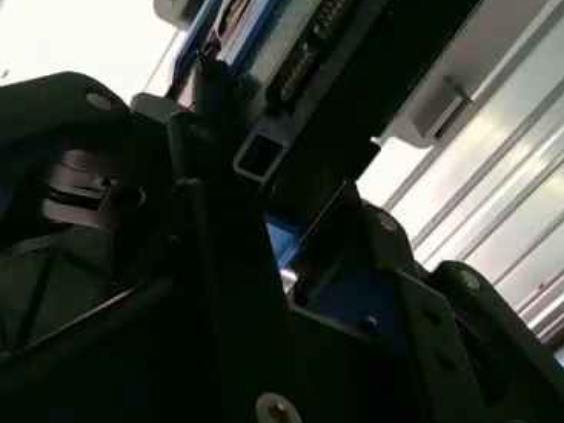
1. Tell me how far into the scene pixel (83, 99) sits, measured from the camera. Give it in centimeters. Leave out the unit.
10.3
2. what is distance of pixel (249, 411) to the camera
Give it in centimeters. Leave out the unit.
6.6
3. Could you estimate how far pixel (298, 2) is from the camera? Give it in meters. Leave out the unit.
0.121
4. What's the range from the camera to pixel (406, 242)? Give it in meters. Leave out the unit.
0.127
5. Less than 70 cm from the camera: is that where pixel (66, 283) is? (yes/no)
No
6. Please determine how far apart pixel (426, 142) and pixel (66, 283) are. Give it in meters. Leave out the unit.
1.281
